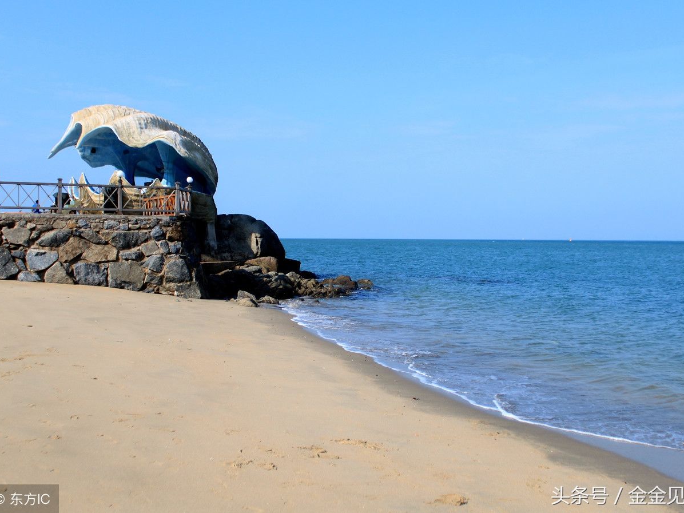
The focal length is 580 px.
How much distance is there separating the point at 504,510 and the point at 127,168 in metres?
25.7

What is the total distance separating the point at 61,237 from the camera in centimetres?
1593

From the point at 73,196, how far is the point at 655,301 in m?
23.8

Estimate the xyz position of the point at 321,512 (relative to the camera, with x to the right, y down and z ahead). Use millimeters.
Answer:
(-153, 1886, 4237)

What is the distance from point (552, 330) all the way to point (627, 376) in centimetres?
538

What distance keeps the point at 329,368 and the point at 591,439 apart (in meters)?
4.24

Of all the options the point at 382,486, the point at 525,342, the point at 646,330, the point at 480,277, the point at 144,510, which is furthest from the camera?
the point at 480,277

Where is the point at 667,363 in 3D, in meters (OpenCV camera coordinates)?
(6.76, 2.22, 11.85)

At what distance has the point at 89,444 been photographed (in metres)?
4.92

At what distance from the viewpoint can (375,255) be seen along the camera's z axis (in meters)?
79.2

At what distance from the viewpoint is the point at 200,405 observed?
6.44 metres

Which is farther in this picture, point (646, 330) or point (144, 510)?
point (646, 330)

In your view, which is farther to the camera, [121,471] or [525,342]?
[525,342]

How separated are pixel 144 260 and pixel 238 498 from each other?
1303cm

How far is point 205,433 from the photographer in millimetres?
5542

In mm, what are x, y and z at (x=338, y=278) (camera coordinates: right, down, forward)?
(-184, 1128, 29023)

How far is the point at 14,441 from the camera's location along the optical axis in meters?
4.78

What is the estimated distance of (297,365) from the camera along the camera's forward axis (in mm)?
9482

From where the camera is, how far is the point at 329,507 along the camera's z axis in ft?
14.2

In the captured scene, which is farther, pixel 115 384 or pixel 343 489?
pixel 115 384

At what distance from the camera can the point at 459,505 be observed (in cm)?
460

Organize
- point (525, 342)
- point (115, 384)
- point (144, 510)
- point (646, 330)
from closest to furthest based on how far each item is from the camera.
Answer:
point (144, 510)
point (115, 384)
point (525, 342)
point (646, 330)

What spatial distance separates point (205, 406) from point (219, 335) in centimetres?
481
